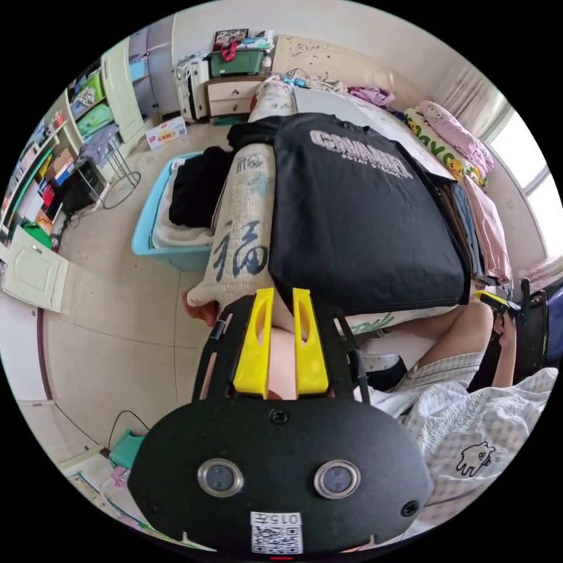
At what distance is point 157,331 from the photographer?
26.82 inches

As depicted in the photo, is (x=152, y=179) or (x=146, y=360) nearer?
(x=146, y=360)

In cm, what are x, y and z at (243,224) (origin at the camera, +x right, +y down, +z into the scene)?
(-7.1, -11.0, 27.5)

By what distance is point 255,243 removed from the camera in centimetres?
26.3

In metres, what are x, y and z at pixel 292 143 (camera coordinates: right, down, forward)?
(0.025, -0.409, 0.362)

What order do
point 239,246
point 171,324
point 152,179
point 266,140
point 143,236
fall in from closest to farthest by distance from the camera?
point 239,246 < point 266,140 < point 143,236 < point 171,324 < point 152,179

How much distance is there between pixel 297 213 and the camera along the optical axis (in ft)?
0.908

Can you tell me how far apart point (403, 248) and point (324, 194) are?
0.211m

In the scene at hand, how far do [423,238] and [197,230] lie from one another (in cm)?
74.5

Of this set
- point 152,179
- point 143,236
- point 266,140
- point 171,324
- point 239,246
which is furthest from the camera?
point 152,179

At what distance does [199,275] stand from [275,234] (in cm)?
64.6

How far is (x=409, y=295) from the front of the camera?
0.293 metres

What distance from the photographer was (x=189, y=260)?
0.583 m

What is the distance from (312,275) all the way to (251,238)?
0.388ft

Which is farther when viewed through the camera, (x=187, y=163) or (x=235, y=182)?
(x=187, y=163)

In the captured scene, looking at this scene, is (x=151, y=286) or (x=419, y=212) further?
(x=151, y=286)

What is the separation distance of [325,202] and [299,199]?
0.052m

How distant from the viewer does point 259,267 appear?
0.253 m

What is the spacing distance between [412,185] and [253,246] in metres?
0.609

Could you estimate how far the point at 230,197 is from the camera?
313 mm

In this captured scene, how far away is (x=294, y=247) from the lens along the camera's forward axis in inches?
10.10

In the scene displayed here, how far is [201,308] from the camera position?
41.9 cm

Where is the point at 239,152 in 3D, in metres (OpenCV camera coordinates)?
(-0.127, -0.386, 0.370)
